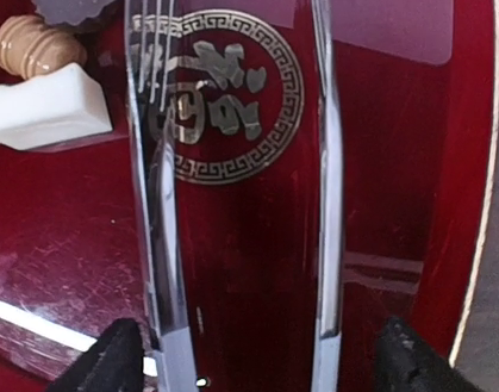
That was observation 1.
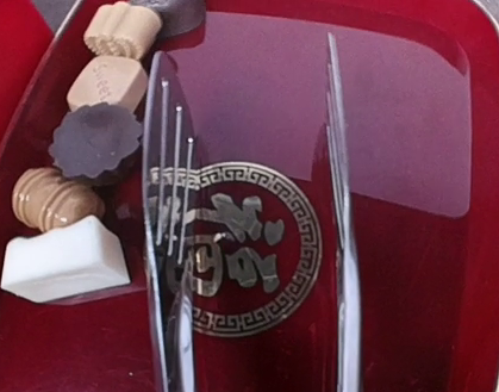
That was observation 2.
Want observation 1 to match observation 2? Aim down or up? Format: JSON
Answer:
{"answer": "up"}
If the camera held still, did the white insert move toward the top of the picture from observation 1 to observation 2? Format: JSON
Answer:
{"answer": "no"}
